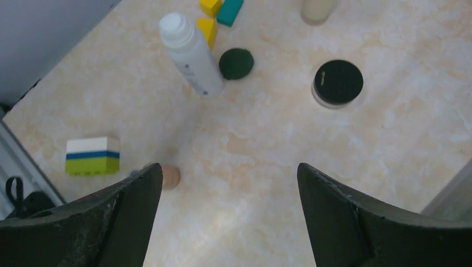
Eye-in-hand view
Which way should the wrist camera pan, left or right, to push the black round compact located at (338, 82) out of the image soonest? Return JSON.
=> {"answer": "left"}
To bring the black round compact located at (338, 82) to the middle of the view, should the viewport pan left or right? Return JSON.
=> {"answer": "right"}
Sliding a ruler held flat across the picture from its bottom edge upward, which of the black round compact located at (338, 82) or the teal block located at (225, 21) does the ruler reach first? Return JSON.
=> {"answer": "the black round compact"}
